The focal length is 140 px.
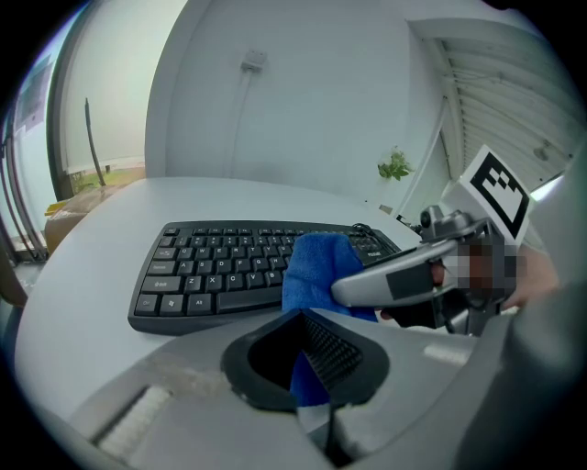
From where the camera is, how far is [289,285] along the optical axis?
0.10m

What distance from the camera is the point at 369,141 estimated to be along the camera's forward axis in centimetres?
76.4

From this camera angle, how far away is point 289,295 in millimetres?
102

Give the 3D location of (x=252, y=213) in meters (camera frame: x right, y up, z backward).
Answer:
(-0.093, 0.051, -0.275)

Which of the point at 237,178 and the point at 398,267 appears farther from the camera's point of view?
the point at 237,178

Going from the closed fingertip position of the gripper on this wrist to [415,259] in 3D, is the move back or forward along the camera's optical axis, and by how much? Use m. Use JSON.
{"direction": "back", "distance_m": 0.042}

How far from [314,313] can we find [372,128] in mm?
1109

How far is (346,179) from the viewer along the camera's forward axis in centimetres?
88.4

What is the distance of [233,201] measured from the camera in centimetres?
30.2

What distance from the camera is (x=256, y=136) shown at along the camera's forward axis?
0.51 m

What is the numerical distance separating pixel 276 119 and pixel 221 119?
23.6 centimetres

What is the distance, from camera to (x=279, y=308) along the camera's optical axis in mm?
116

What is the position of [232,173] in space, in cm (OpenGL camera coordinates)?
(-30.0, 29.5, -56.6)

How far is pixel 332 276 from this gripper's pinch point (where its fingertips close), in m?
0.03

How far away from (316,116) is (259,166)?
391 millimetres

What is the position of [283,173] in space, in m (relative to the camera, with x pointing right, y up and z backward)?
(-0.073, 0.340, -0.679)

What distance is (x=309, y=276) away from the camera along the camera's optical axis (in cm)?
10.6

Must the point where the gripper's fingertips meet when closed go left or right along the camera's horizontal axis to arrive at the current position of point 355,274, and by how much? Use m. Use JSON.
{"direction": "right", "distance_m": 0.035}

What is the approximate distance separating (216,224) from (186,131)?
21.53 inches

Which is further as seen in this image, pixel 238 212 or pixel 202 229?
pixel 238 212

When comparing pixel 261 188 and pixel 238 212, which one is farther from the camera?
pixel 261 188

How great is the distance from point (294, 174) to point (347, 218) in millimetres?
443

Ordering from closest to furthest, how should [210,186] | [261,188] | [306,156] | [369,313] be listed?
[369,313] < [210,186] < [261,188] < [306,156]

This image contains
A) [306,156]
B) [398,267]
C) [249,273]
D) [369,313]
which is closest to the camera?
[398,267]

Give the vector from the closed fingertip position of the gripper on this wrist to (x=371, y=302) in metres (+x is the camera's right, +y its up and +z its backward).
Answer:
(0.045, 0.007, 0.023)

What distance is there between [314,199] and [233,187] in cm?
28.0

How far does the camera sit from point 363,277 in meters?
0.09
